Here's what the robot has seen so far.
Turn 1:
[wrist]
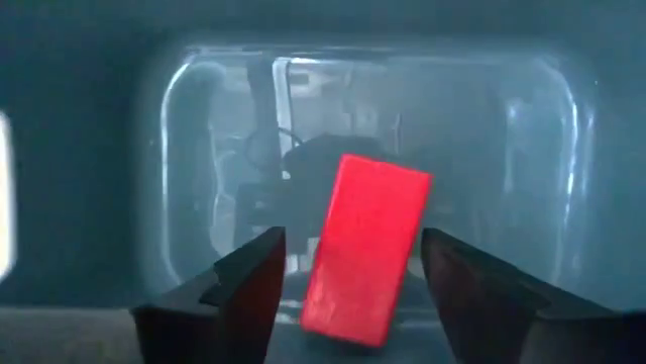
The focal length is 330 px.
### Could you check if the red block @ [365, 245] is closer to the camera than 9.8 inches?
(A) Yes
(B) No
A

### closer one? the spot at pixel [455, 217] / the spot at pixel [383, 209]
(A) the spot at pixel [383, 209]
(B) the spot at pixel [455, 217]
A

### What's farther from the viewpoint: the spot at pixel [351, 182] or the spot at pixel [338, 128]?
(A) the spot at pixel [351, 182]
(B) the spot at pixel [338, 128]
B

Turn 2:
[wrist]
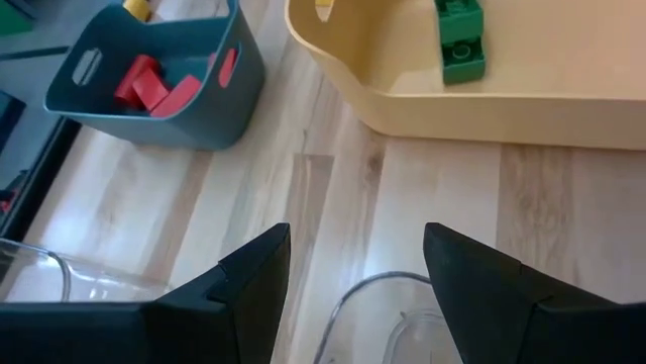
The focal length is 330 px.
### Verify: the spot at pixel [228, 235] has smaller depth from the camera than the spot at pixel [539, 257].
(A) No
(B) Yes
A

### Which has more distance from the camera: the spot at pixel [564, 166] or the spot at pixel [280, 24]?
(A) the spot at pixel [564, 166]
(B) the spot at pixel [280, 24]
B

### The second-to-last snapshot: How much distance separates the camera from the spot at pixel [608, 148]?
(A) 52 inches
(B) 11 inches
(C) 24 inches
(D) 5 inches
D

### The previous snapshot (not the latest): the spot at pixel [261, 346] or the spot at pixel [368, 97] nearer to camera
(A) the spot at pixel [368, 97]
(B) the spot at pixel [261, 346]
B

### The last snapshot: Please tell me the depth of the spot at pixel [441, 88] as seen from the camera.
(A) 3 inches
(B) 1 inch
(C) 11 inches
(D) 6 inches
C

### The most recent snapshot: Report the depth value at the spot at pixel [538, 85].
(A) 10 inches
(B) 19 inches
A

